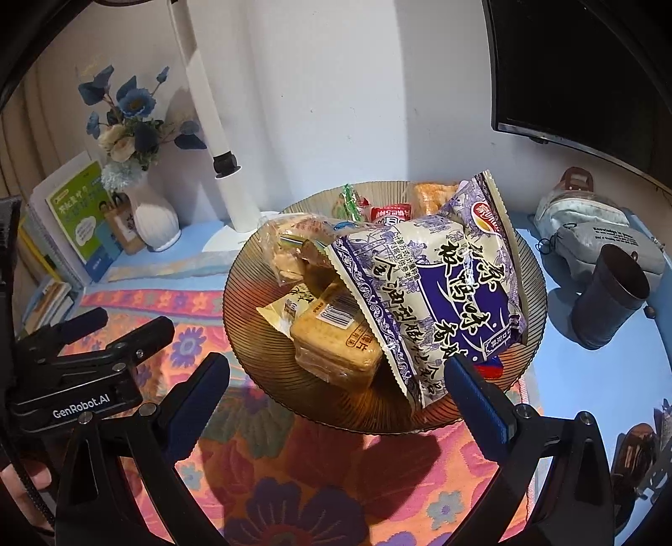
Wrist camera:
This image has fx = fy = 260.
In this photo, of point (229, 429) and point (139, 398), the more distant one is point (229, 429).
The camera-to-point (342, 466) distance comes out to 15.2 cm.
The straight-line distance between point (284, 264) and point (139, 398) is 16.6 cm.
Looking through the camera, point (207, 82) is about 22.2 cm away.
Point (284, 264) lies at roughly 22.8 cm from the camera.
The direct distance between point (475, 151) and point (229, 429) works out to 43.8 cm.
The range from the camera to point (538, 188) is 29.6 cm.
